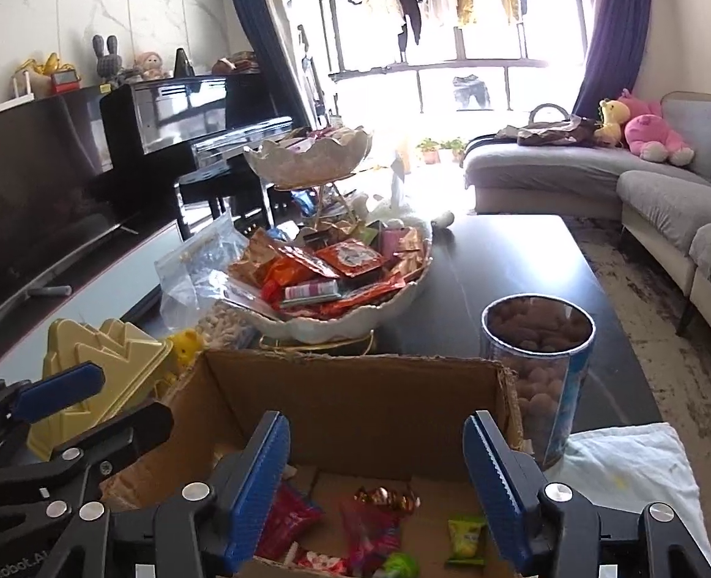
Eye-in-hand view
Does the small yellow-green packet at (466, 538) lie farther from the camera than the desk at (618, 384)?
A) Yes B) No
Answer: B
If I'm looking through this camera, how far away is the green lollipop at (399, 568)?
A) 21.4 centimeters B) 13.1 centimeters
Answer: A
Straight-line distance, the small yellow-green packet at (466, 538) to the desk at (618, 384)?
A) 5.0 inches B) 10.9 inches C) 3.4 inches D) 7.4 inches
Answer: B
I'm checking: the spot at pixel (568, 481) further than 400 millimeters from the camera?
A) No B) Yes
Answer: A
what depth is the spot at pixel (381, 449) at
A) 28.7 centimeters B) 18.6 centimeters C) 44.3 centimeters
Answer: A
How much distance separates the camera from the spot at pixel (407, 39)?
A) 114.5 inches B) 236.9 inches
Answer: A
